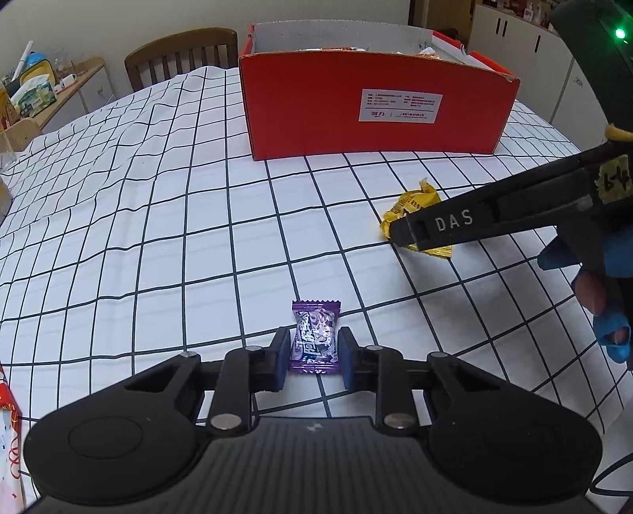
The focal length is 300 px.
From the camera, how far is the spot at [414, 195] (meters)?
0.185 m
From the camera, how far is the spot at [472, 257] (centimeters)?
20.2 cm
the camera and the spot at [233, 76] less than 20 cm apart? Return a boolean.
False
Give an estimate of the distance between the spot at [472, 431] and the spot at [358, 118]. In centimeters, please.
25.4 cm
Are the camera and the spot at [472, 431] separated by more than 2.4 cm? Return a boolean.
True
